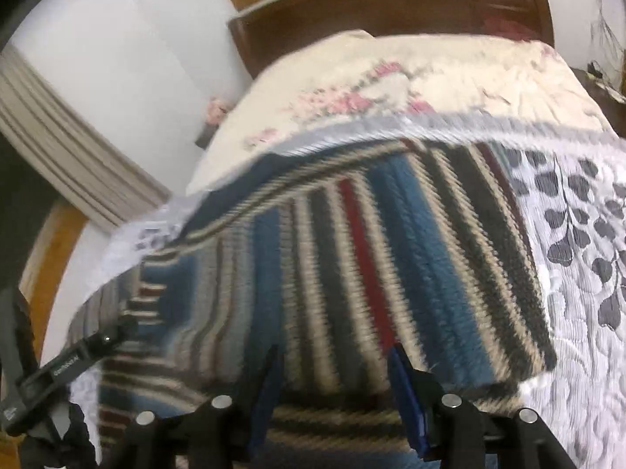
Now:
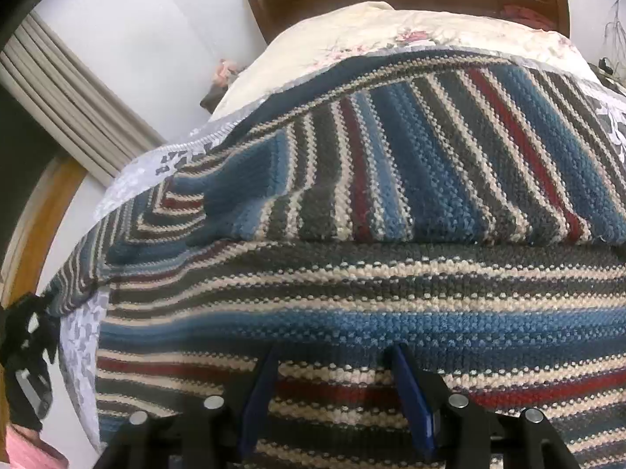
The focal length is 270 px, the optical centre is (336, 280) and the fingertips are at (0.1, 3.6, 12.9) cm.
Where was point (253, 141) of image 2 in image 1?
[191, 247]
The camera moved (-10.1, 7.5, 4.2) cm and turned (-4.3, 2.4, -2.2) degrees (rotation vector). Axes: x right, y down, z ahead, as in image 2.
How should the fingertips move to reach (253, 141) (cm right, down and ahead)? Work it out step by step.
Match in image 1: (191, 247)
Lens distortion: too large to triangulate
Estimated depth ≈ 24.5 cm
Right of the camera ≈ -8.7 cm
Down from the camera ≈ -14.5 cm
From the fingertips = (right, down, depth) − fingertips = (-8.7, -14.5, 24.5) − (0.1, 3.6, 12.9) = (-8.8, -18.1, 11.6) cm
Between the fingers? no
